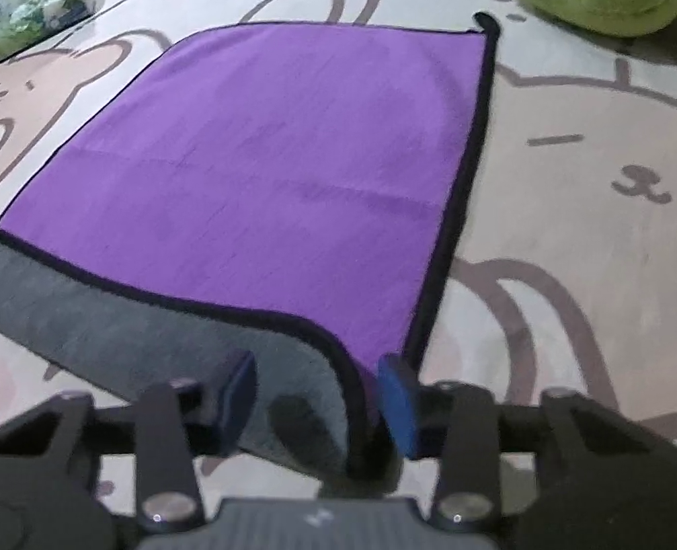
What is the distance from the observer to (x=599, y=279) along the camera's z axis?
20.8 cm

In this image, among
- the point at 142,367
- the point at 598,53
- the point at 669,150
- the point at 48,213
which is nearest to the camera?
the point at 142,367

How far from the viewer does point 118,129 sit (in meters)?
0.335

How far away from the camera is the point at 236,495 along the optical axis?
17.7cm

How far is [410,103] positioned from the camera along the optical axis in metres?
0.298

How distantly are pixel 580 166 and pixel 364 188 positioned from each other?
0.403 feet

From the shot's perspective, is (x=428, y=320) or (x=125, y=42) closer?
(x=428, y=320)

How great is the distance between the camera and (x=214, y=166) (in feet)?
0.949

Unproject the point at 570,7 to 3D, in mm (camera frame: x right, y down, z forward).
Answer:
(179, -199, 310)

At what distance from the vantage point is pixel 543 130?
274 mm

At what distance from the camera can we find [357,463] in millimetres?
163

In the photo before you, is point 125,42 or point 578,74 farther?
point 125,42

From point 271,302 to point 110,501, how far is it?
0.377ft

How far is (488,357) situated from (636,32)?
0.285 metres

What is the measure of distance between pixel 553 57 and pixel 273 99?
208mm

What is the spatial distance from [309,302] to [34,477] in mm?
168

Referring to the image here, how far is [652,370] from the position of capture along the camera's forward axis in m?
0.178

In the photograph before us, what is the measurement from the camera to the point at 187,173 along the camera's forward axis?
11.41 inches

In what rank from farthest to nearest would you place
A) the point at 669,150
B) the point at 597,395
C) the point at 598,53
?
the point at 598,53 > the point at 669,150 > the point at 597,395

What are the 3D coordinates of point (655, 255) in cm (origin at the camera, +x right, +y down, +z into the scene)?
(15.6, -0.7, 21.0)

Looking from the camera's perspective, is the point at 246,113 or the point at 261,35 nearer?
the point at 246,113

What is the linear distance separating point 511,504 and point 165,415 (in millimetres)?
120

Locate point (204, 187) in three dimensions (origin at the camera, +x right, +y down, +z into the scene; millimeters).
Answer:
(-78, -50, 279)
